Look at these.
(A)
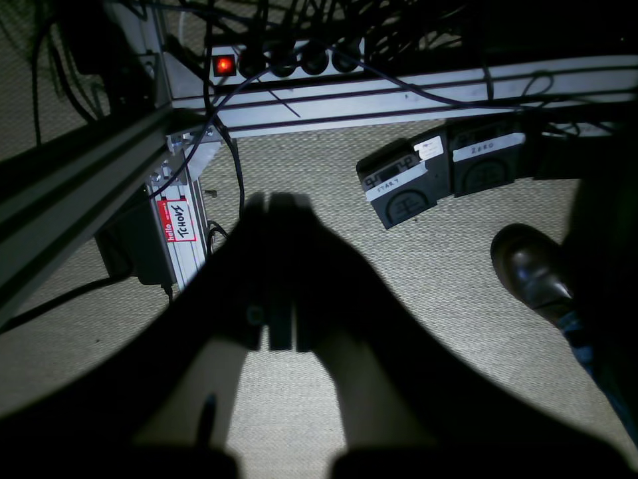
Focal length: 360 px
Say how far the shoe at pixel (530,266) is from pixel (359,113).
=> 0.430m.
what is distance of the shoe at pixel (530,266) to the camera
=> 0.677m.
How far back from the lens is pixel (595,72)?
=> 0.457m.
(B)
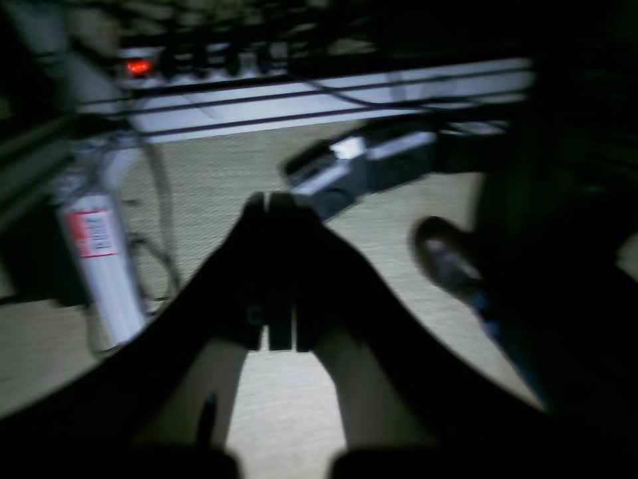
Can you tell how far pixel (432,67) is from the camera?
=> 0.482m.
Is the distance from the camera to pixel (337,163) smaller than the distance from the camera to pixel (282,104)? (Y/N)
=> N.
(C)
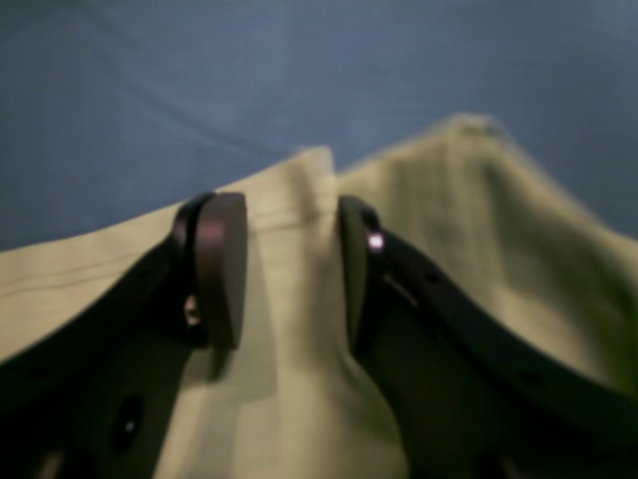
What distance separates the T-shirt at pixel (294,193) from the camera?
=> 0.122m.
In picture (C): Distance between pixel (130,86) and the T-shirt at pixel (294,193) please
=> 0.091m.
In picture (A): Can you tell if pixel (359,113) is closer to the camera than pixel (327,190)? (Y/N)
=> Y.
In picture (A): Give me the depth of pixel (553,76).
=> 0.457m.
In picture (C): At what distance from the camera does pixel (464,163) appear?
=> 0.113m.
